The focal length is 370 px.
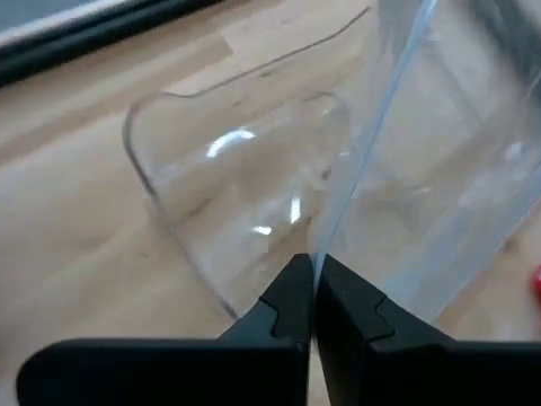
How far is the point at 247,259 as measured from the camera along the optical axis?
30.8cm

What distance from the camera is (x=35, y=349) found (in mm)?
249

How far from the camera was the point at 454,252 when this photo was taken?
381 millimetres

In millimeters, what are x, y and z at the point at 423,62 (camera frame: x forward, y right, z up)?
(433, 184, 169)

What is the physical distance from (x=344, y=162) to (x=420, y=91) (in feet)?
0.479

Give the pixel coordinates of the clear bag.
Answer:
(328,244)

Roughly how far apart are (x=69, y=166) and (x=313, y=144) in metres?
0.213

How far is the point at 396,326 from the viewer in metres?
0.062

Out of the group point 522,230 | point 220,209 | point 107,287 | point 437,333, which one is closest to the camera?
point 437,333

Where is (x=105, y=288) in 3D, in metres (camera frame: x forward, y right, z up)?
(0.271, -0.122, -0.063)

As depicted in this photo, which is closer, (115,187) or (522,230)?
(115,187)

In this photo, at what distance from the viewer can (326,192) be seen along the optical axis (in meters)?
0.350

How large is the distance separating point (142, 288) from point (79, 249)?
54 millimetres

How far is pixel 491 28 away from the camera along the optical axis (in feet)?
1.567

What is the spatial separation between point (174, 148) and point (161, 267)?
0.331ft

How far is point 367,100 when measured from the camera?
0.395 metres

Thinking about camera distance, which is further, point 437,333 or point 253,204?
point 253,204

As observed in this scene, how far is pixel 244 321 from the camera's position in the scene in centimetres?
6.4
